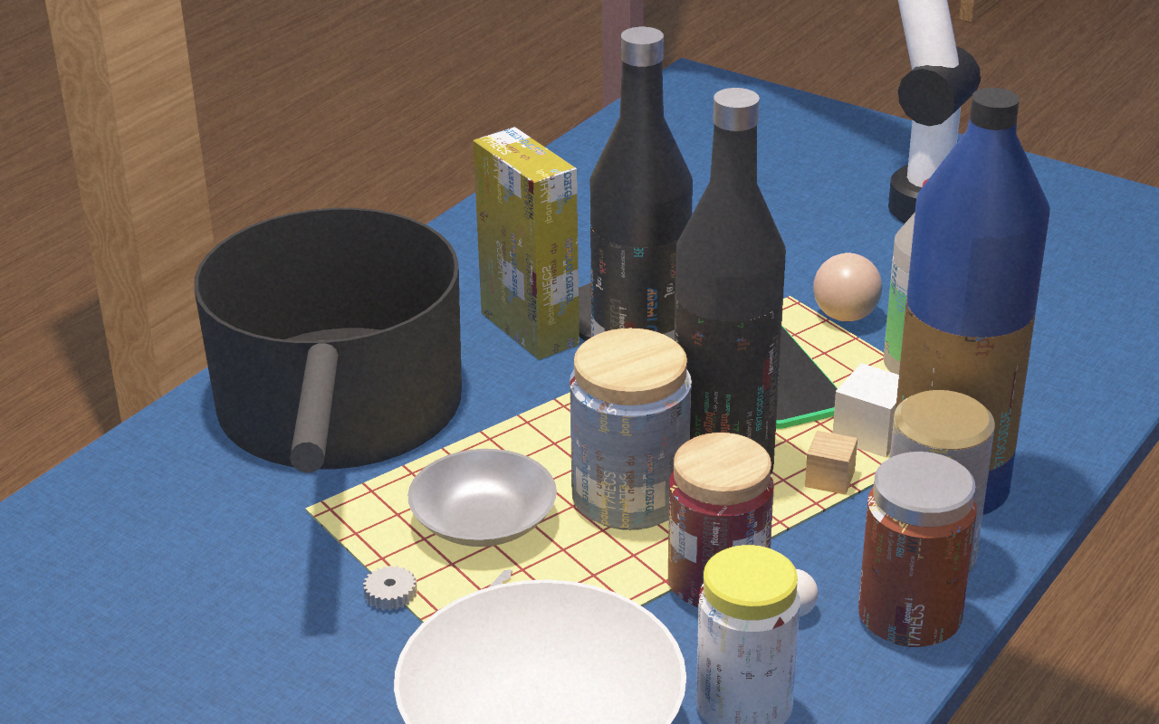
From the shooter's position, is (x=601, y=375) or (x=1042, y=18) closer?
(x=601, y=375)

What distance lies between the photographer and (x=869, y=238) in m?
1.691

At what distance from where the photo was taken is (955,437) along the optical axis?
123.0 centimetres

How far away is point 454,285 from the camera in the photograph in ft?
4.639

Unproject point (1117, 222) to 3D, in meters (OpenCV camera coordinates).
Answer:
(0.489, -0.127, 1.710)

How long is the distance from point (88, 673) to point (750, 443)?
1.509ft

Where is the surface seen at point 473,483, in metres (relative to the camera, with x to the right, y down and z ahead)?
(-0.078, 0.089, 1.379)

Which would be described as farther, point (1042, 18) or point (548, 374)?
point (1042, 18)

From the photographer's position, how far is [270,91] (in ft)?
13.361

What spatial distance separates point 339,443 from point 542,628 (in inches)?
10.22

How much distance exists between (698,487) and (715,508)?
0.73 inches

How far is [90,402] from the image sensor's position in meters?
3.098

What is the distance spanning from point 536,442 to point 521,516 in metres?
0.095

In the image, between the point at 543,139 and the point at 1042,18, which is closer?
the point at 543,139

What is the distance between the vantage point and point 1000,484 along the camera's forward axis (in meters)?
1.348

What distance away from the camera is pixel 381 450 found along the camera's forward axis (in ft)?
4.642

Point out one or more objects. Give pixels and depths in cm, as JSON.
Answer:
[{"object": "pot", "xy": [330, 300], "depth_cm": 155.4}, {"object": "box", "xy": [527, 242], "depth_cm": 148.1}]

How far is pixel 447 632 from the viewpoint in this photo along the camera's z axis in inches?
47.40
